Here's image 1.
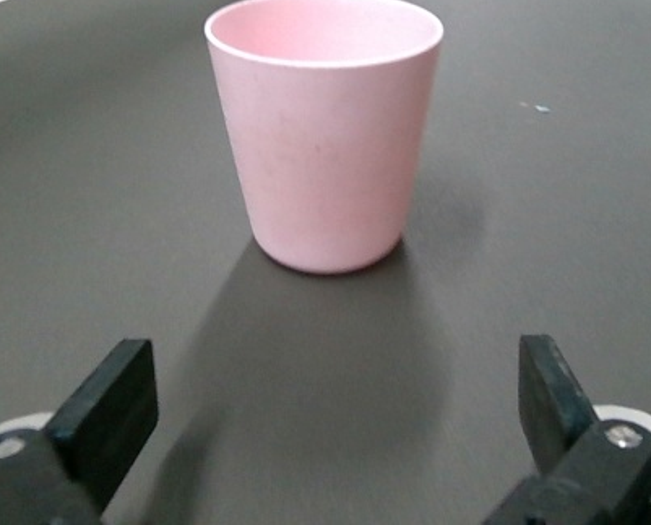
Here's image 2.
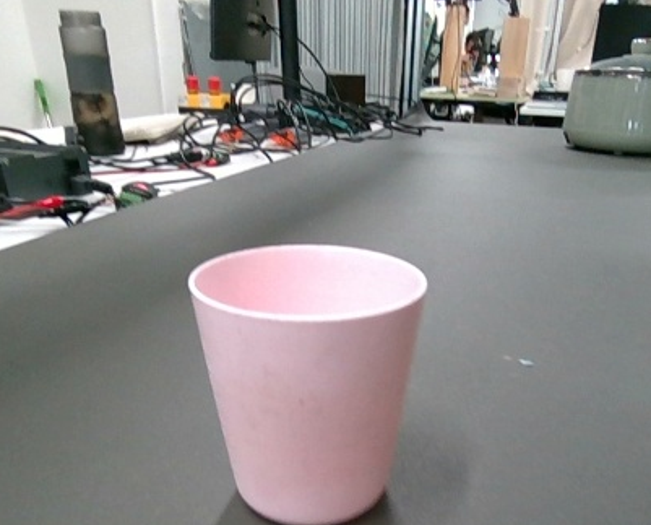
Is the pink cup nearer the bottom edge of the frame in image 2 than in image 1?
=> yes
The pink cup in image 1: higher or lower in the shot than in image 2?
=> higher
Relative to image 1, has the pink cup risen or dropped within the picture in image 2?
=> dropped
